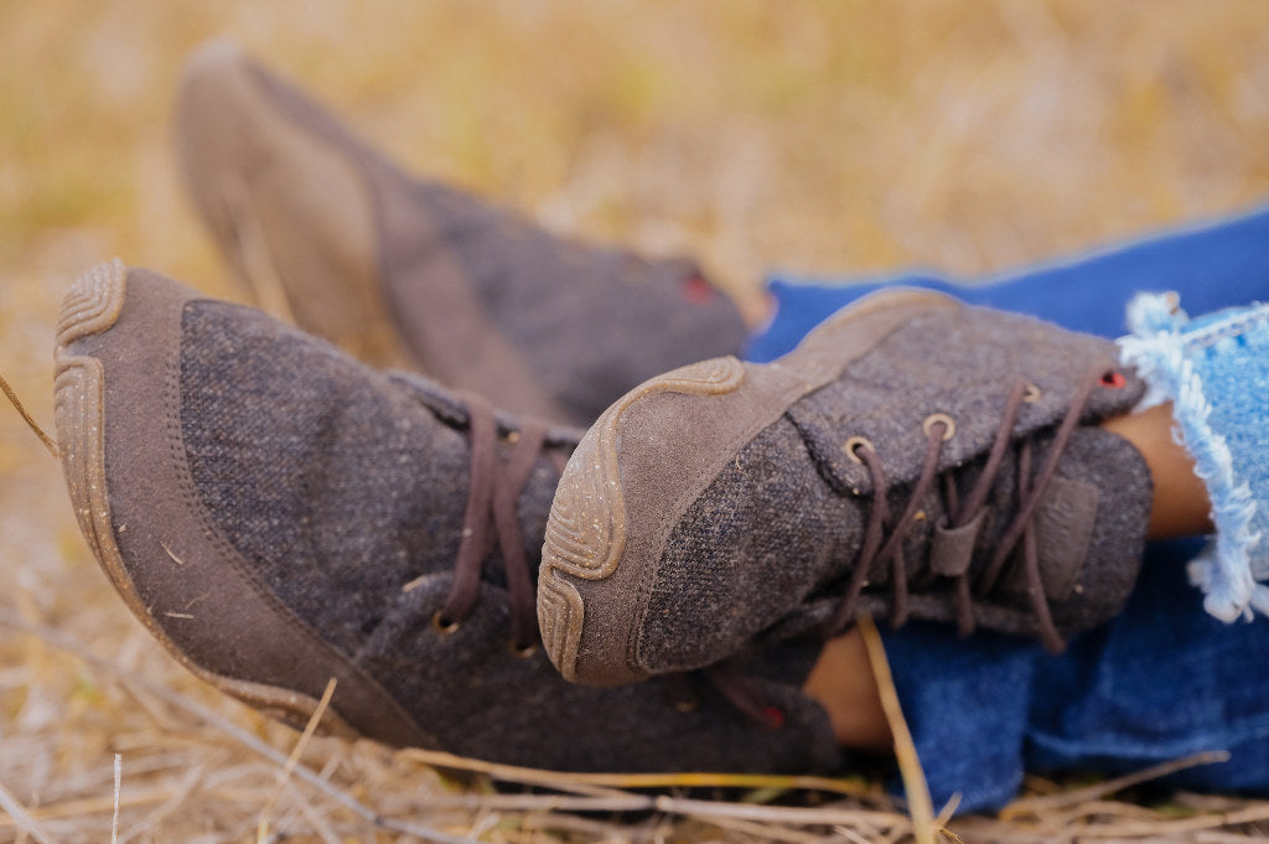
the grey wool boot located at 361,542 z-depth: 265 mm.
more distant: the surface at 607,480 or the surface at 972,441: The surface at 972,441.
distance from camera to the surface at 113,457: 239 mm.
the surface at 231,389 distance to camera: 254 mm.
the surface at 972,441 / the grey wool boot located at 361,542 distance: 136 mm.
